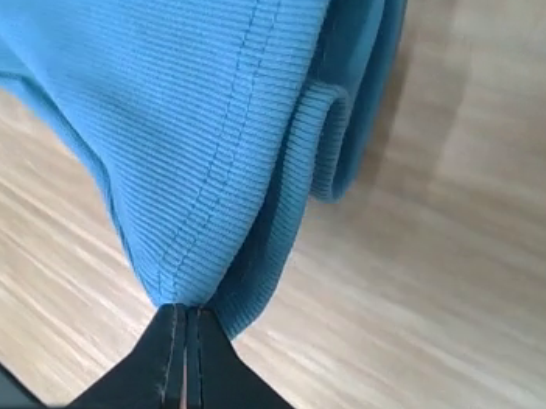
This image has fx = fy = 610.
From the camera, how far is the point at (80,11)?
17.7 cm.

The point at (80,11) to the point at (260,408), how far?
13.8 cm.

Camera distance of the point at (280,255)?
15.3 cm.

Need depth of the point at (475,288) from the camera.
15.5 cm.

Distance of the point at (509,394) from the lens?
15.7 cm.

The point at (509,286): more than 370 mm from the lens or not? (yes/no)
No.

